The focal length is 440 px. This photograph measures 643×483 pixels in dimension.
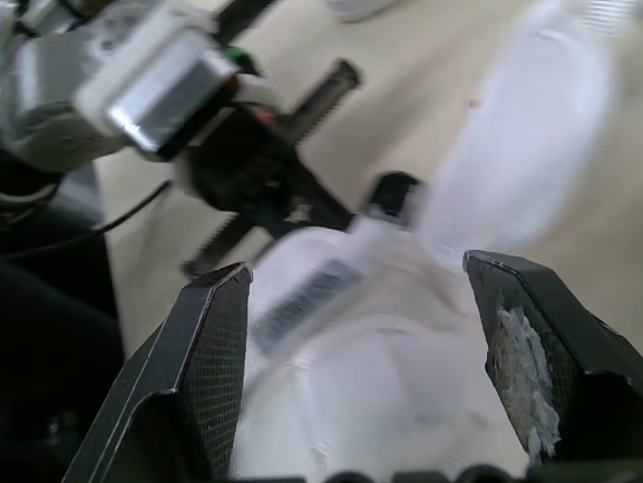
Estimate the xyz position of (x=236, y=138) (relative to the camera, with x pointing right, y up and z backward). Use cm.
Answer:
(-3.4, 4.1, -17.4)

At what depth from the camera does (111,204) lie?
380mm

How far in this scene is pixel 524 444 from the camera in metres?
0.075

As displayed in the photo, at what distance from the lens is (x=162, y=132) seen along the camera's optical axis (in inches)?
5.46

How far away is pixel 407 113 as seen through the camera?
0.850ft

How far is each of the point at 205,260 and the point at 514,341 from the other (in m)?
0.155

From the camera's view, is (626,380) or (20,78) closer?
(626,380)

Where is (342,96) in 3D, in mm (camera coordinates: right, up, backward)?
(10, 64, -191)

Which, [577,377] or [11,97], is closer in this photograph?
[577,377]

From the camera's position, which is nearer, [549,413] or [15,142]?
[549,413]

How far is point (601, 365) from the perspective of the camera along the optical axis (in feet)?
0.196

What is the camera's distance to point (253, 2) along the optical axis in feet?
0.498

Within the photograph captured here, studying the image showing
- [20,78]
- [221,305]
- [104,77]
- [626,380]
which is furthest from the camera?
[20,78]

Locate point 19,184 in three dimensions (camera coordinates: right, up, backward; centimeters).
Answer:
(-18.1, 3.4, -26.1)

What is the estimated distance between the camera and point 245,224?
0.199 metres

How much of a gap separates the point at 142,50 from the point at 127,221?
251 mm

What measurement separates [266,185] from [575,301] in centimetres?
13.4

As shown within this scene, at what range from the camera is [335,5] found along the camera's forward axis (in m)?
0.327

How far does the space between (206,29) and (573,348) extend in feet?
0.423

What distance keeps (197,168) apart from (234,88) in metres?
0.047

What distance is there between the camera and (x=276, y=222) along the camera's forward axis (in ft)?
0.614

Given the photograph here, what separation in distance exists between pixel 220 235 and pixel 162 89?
82mm

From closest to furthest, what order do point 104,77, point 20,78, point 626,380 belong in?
point 626,380 → point 104,77 → point 20,78
